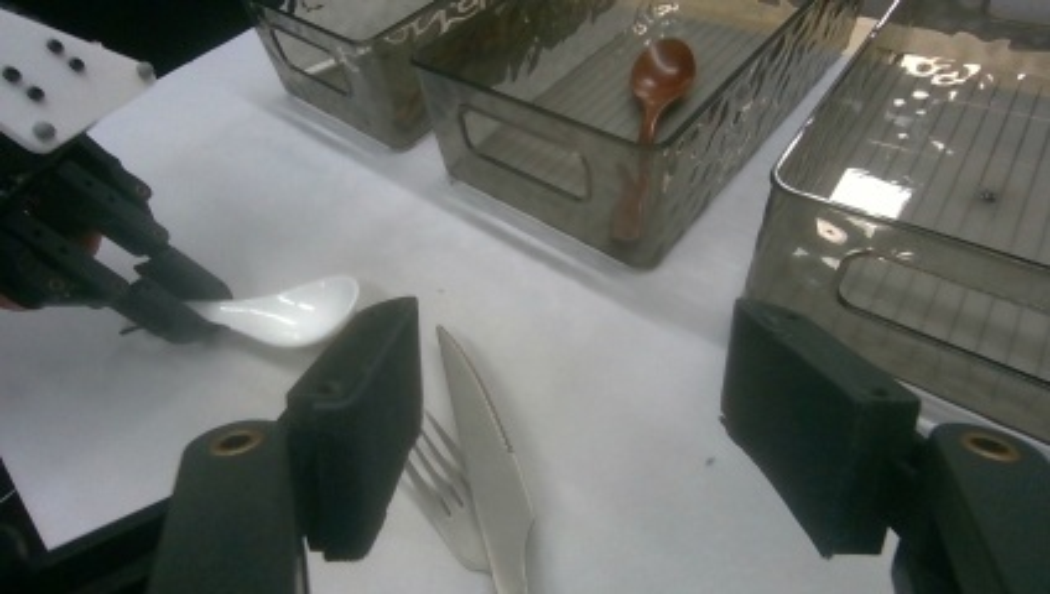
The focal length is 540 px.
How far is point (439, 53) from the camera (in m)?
0.293
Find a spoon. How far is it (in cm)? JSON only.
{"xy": [293, 318], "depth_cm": 26.7}
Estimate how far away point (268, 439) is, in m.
0.067
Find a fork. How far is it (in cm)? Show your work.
Location: (442, 498)
Edges: (417, 502), (470, 488)
Span in the image = sqrt((470 - 417)**2 + (502 - 488)**2) = 55 px
True span ~ 2.2 cm
Distance from the camera = focal length * true span / span in the image = 540 * 2.2 / 55 = 21.6 cm
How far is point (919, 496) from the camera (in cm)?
6.4
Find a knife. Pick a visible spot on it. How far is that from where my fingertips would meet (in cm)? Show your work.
Where the fingertips would meet: pixel (566, 329), depth ~ 11.2 cm
Knife: pixel (501, 503), depth ~ 19.7 cm
Ahead = object depth - fingertip depth = 19.7 - 11.2 = 8.5 cm
Right of the fingertips ~ -1.7 cm
Down from the fingertips ~ 6.9 cm
Straight-line distance = sqrt(ahead**2 + right**2 + down**2) = sqrt(8.5**2 + (-1.7)**2 + 6.9**2) = 11.1 cm
